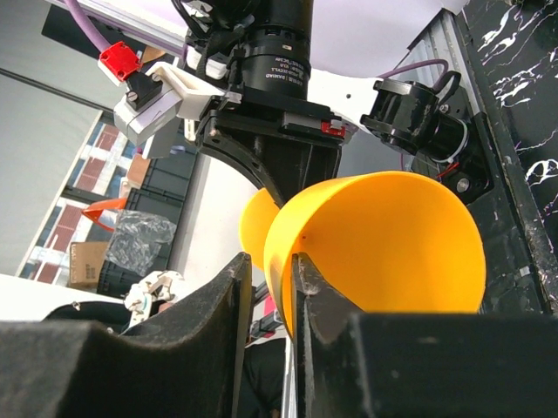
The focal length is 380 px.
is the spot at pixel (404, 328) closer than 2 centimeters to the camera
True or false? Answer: False
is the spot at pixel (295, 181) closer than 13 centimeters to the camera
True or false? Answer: False
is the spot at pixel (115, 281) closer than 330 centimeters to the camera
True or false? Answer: True
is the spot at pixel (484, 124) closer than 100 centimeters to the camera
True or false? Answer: True
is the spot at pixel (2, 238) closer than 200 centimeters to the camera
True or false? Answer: False
